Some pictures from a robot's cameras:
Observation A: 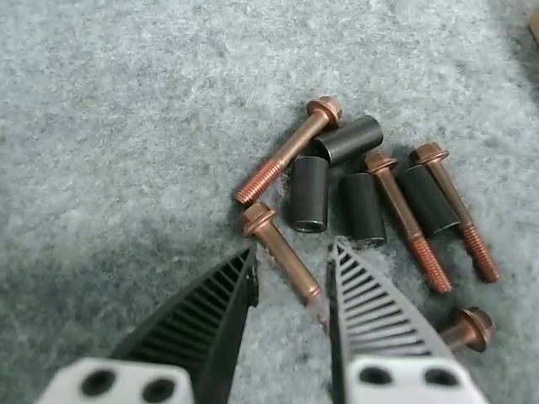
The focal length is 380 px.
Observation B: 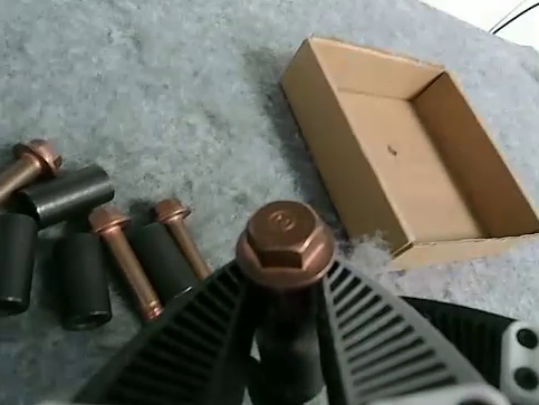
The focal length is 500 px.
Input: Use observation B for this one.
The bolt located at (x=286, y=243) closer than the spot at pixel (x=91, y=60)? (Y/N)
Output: Y.
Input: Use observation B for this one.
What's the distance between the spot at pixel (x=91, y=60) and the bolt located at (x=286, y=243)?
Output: Roughly 202 millimetres.
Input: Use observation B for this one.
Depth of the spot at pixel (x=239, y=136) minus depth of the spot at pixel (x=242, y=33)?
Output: Roughly -55 millimetres.
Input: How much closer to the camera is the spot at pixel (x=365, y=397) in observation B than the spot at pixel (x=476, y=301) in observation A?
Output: 96 millimetres.
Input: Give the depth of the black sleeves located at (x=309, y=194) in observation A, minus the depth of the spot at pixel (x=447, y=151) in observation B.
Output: -216 millimetres.
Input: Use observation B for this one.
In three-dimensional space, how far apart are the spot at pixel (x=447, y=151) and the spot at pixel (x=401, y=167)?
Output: Roughly 65 millimetres.
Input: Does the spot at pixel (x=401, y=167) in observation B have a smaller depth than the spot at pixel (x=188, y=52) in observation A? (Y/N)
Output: N.
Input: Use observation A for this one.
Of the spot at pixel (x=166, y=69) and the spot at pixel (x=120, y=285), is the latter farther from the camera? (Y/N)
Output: N.
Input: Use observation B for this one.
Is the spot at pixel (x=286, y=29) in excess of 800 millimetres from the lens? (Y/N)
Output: N.
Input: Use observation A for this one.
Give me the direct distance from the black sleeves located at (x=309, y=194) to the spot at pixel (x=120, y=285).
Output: Roughly 90 millimetres.
